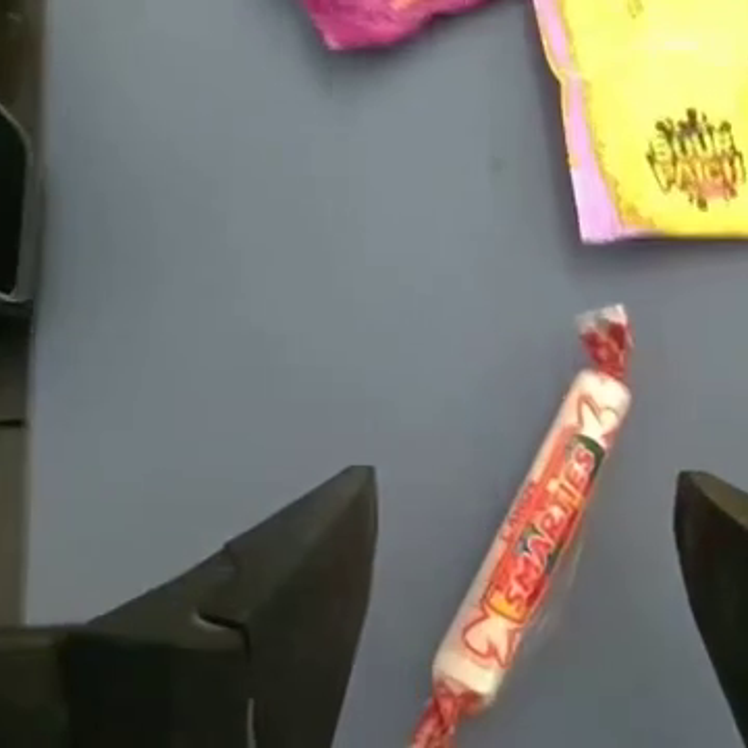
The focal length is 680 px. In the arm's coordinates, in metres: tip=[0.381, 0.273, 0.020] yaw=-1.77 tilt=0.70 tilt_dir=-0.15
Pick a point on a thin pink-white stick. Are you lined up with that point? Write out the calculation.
Thin pink-white stick: at (543, 532)
Spot straight below the gripper: (530, 504)
Gap right in the picture ≈ 0.003 m
Gap up in the picture ≈ -0.005 m
Picture right, in the arm's axes = (cos(yaw), sin(yaw)) = (cos(-1.77), sin(-1.77)) = (-0.198, -0.980)
Picture up, in the arm's axes = (-sin(yaw), cos(yaw)) = (0.980, -0.198)
Move = gap right × picture right + gap up × picture up = 0.003 × (-0.198, -0.980) + (-0.005) × (0.980, -0.198) = (-0.005, -0.002) m
New position = tip + move = (0.381, 0.273) + (-0.005, -0.002) = (0.376, 0.271) m
Distance to move = √((-0.005)² + (-0.002)²) = 0.005 m
Lined up (within 0.02 m)? 0.005 < 0.02, so yes
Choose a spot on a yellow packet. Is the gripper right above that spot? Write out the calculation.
Yellow packet: at (709, 115)
Spot straight below the gripper: (530, 504)
Gap right in the picture ≈ 0.045 m
Gap up in the picture ≈ 0.092 m
Picture right, in the arm's axes = (cos(yaw), sin(yaw)) = (cos(-1.77), sin(-1.77)) = (-0.198, -0.980)
Picture up, in the arm's axes = (-sin(yaw), cos(yaw)) = (0.980, -0.198)
Move = gap right × picture right + gap up × picture up = 0.045 × (-0.198, -0.980) + 0.092 × (0.980, -0.198) = (0.081, -0.062) m
New position = tip + move = (0.381, 0.273) + (0.081, -0.062) = (0.462, 0.211) m
Distance to move = √(0.081² + (-0.062)²) = 0.102 m
Lined up (within 0.02 m)? 0.102 ≥ 0.02, so no
